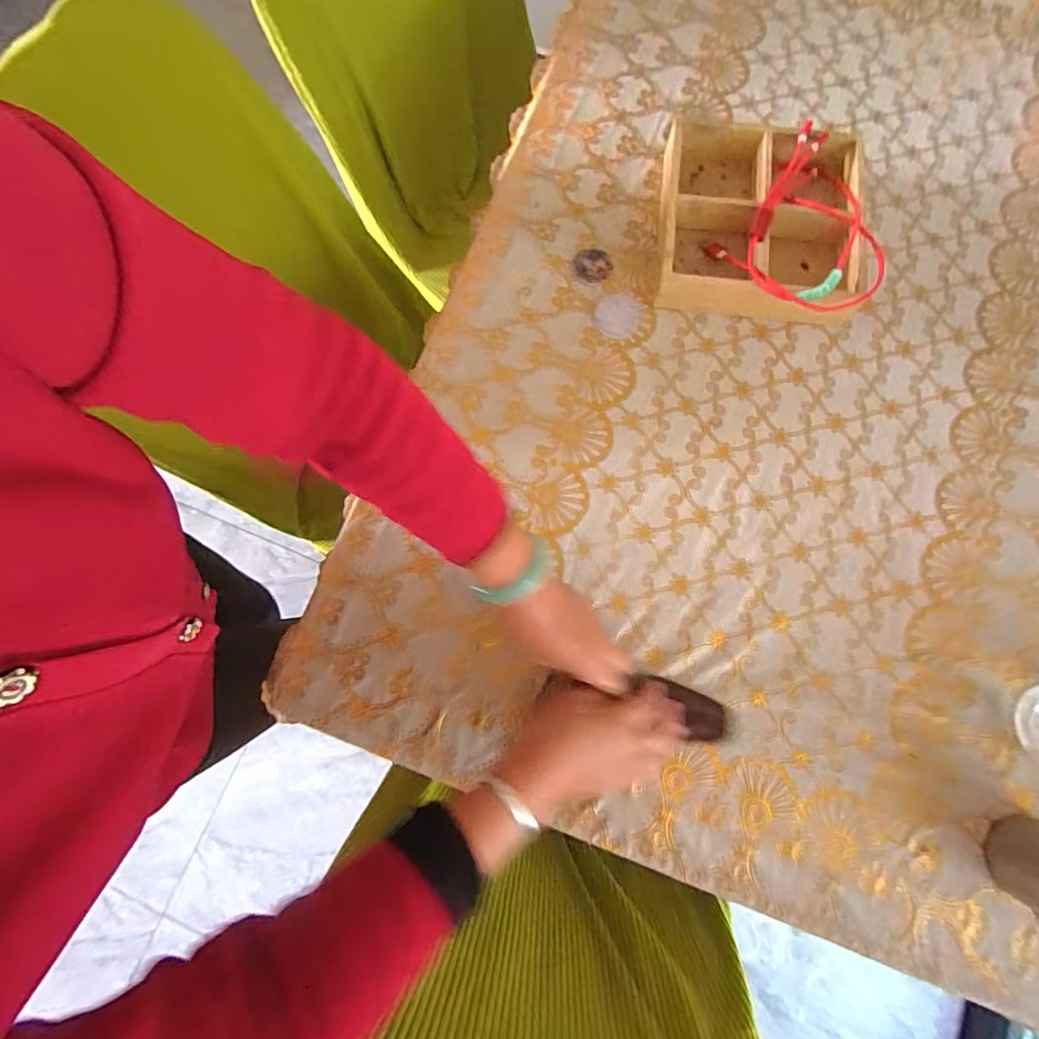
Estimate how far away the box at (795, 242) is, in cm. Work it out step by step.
Edge pixels: (657, 254), (872, 256)
Physical size ≈ 23.0 cm
Apparent size = √((872 − 657)² + (256 − 254)²) = 215 px
Focal length ≈ 510 px
Distance from the camera = focal length × physical size / apparent size = 510 × 23.0 / 215 = 54.6 cm
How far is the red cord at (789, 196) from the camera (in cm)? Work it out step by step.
Edge pixels: (824, 131), (721, 261)
Physical size ≈ 17.6 cm
Apparent size = √((824 − 721)² + (261 − 131)²) = 166 px
Distance from the camera = focal length × physical size / apparent size = 510 × 17.6 / 166 = 54.1 cm
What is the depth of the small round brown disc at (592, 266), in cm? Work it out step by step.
Edge pixels: (571, 266), (613, 266)
Physical size ≈ 4.6 cm
Apparent size = 613 − 571 = 42 px
Distance from the camera = focal length × physical size / apparent size = 510 × 4.6 / 42 = 55.9 cm
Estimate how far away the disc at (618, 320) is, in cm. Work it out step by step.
Edge pixels: (593, 318), (643, 317)
Physical size ≈ 5.3 cm
Apparent size = √((643 − 593)² + (318 − 317)²) = 50 px
Distance from the camera = focal length × physical size / apparent size = 510 × 5.3 / 50 = 54.1 cm
